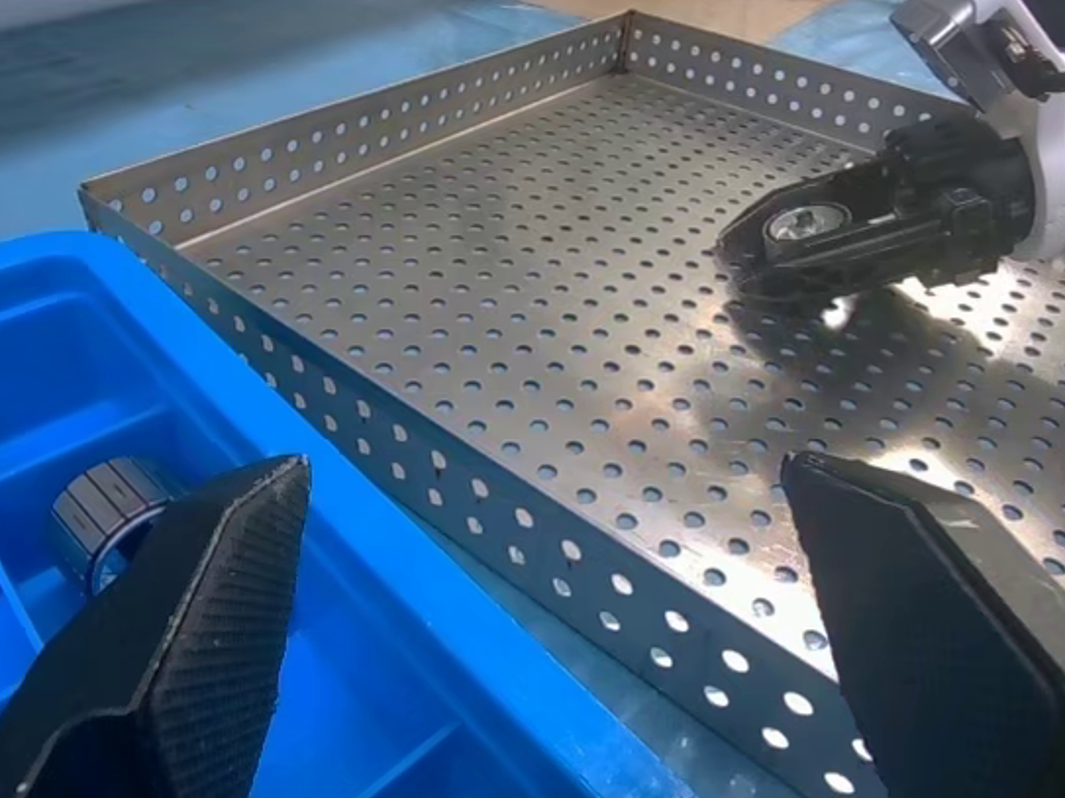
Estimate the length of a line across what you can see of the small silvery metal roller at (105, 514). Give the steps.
Real size ≈ 3.0 cm
Endpoints: (63, 569), (148, 461)
Size in the image = √((148 − 63)² + (569 − 461)²) = 137 px
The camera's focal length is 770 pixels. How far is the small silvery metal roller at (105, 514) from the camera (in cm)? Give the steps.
Distance = focal length × real size / size in the image = 770 × 3.0 / 137 = 16.9 cm
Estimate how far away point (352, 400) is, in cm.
22.2
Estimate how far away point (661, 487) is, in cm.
23.8
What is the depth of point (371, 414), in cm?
21.9
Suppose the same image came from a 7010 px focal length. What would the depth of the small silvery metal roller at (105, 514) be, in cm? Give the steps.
Distance = focal length × real size / size in the image = 7010 × 3.0 / 137 = 153.5 cm
